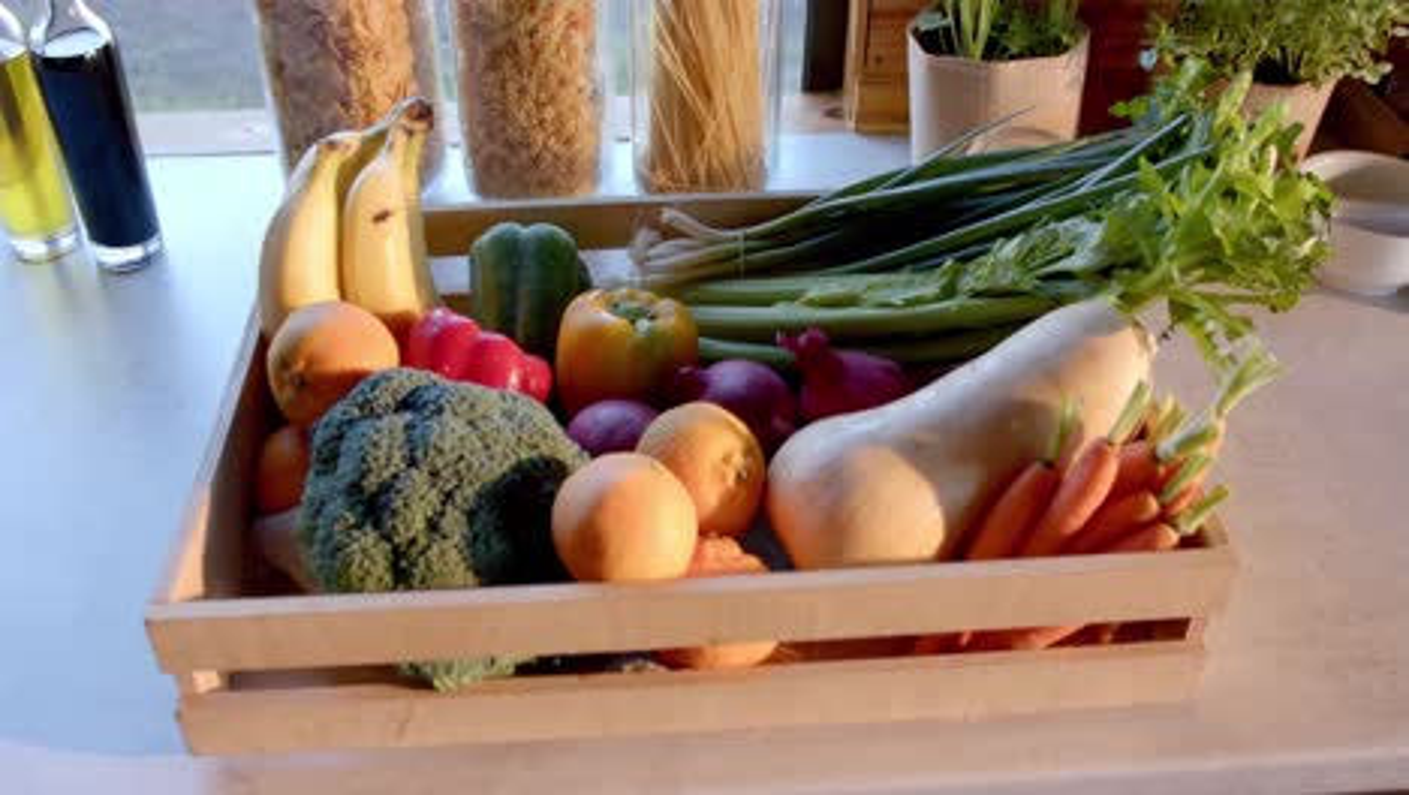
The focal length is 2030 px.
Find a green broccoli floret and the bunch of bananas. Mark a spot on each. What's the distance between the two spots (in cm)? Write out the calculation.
Green broccoli floret: pixel (435, 495), depth ≈ 94.0 cm
Bunch of bananas: pixel (353, 224), depth ≈ 110.1 cm
Offset in the image plane ≈ 15.4 cm
Depth offset = 110.1 − 94.0 = 16.1 cm
Total distance = √(offset in the image plane² + depth offset²) = √(15.4² + 16.1²) = 22.3 cm
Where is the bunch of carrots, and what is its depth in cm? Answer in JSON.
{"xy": [1109, 495], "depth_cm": 95.0}
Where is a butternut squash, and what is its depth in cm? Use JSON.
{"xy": [949, 444], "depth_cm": 96.9}
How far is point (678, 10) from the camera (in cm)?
125.5
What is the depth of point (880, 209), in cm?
117.9
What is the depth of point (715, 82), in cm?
128.3
